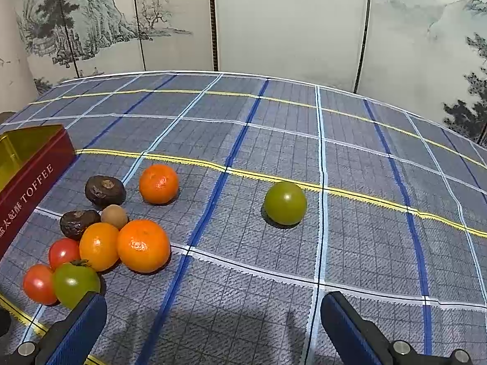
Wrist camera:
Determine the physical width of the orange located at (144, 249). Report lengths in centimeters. Approximately 3.9 centimeters.
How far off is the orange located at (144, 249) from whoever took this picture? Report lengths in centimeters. I'd say 17.3 centimeters.
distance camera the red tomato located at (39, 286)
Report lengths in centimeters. 15.6 centimeters, roughly.
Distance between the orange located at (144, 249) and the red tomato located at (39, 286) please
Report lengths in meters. The distance is about 0.091 meters.
